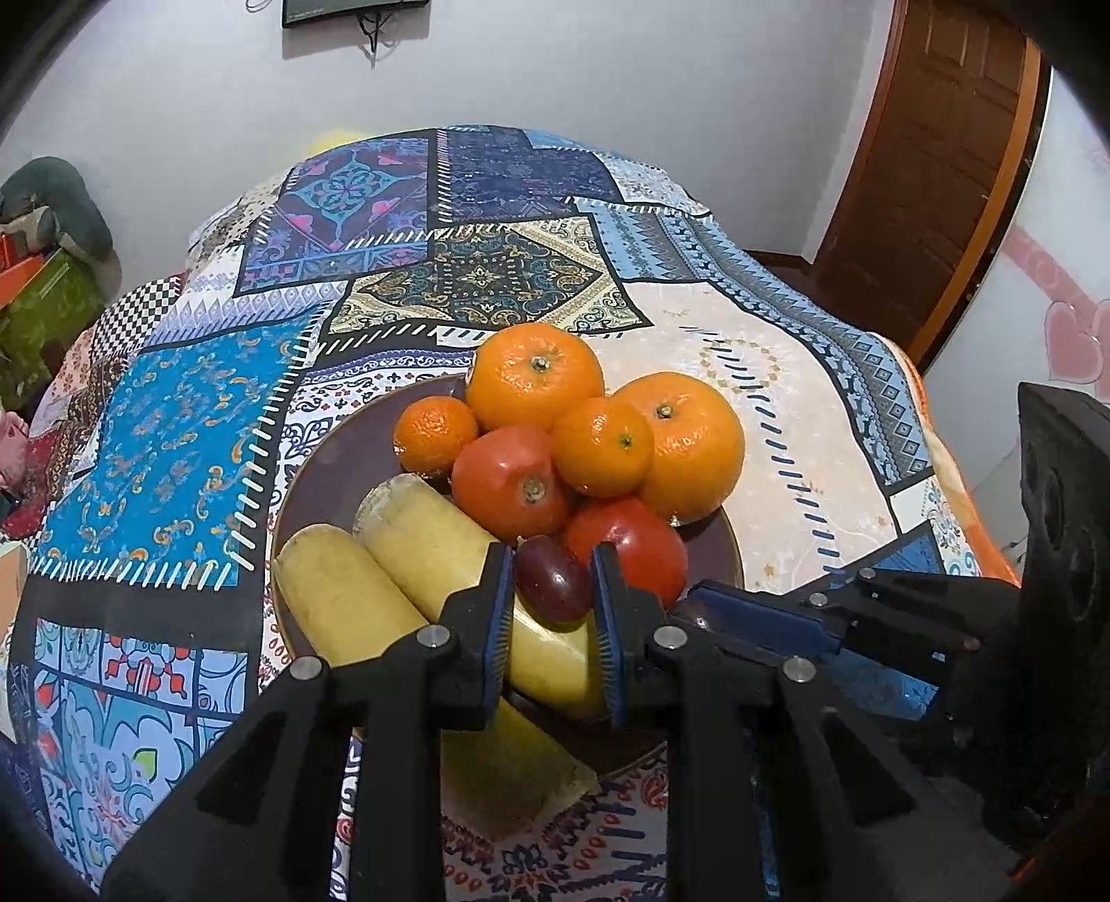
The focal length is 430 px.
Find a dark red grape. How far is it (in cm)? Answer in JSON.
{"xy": [551, 579], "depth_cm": 11.5}
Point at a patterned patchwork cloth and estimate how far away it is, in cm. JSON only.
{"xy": [208, 416], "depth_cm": 19.4}
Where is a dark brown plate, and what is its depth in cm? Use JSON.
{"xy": [333, 458], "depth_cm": 16.8}
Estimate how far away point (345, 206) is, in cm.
35.6
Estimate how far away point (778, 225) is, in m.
1.648
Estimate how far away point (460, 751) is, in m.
0.079
